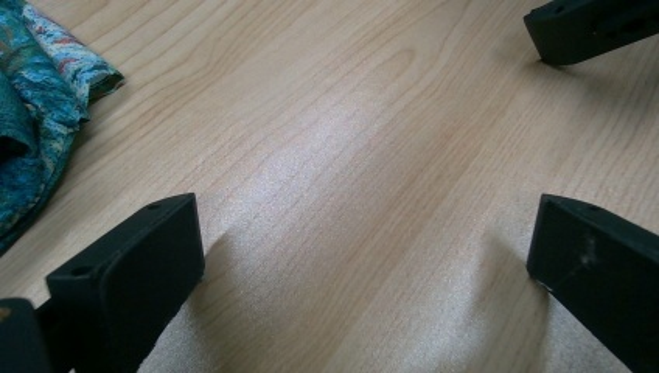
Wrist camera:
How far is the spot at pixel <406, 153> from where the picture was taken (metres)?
0.113 metres.
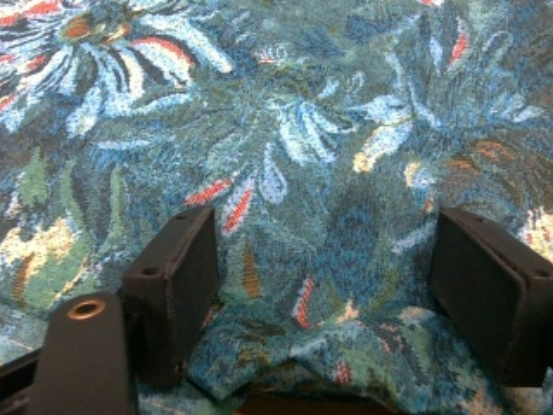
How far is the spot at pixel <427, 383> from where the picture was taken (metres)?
0.077 metres.
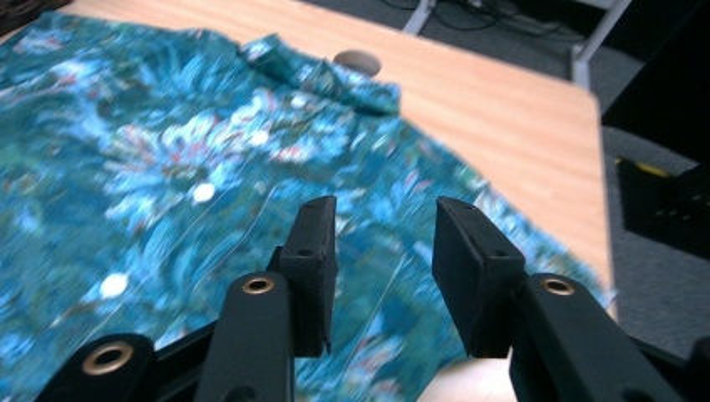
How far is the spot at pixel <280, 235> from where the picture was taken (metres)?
0.246 metres.
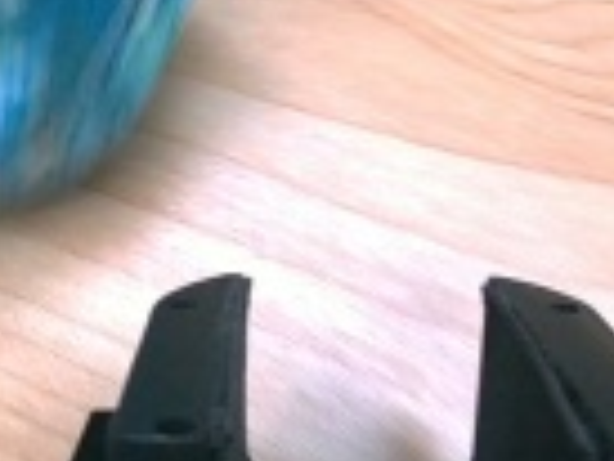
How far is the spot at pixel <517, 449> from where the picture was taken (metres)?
0.085 metres.
